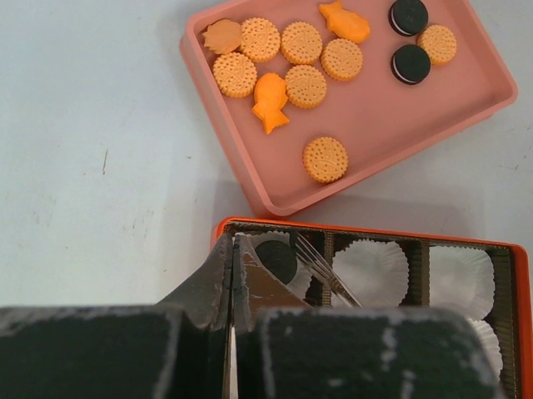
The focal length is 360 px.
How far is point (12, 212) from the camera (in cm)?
33.6
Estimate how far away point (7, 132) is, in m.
0.346
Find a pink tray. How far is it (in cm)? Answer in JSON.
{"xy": [386, 116], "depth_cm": 41.1}
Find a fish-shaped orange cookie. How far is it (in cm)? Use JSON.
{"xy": [271, 96], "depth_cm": 36.9}
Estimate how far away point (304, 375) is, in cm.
3.0
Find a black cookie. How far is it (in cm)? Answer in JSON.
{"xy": [410, 64], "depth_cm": 41.3}
